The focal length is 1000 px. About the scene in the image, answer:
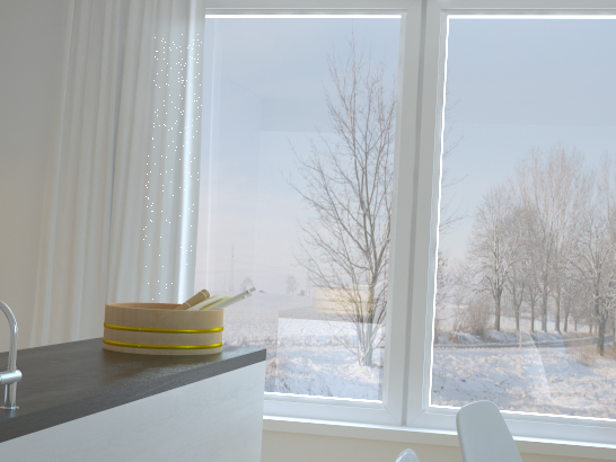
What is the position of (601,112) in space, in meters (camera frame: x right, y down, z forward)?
(1.27, -0.51, 4.24)

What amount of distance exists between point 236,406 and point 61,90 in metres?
2.17

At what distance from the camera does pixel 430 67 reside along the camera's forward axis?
173 inches

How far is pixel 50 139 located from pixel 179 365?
2.24 m

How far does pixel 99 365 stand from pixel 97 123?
84.4 inches

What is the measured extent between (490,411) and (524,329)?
1612mm

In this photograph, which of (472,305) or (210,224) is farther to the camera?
(210,224)

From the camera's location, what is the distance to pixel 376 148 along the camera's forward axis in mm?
4482

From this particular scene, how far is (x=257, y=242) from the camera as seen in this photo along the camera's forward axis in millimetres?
4603

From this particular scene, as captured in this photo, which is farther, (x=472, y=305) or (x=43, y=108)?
(x=43, y=108)

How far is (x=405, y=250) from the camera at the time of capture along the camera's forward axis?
4396 millimetres

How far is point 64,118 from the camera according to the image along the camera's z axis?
4698 millimetres

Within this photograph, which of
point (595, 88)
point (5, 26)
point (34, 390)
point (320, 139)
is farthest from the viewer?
point (5, 26)

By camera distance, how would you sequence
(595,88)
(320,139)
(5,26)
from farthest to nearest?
(5,26) → (320,139) → (595,88)

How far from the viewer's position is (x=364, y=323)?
176 inches

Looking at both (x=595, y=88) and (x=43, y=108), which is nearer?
(x=595, y=88)

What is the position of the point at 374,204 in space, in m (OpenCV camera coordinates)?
(0.30, -0.12, 4.47)

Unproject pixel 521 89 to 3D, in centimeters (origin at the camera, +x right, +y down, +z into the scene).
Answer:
(94, -62, 433)

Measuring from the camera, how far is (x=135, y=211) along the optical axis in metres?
4.55

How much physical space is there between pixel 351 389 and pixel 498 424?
1756 millimetres

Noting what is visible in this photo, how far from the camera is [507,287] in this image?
431 cm

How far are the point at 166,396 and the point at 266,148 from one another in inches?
86.8

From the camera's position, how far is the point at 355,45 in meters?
4.52
